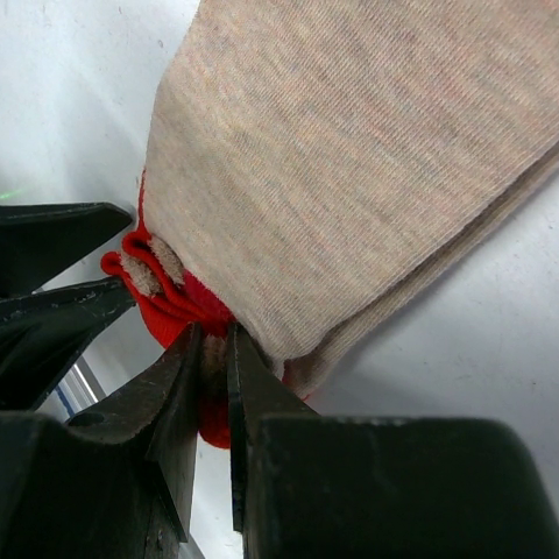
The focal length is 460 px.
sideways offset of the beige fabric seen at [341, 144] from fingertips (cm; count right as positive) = 2.7
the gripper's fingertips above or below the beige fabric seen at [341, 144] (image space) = below
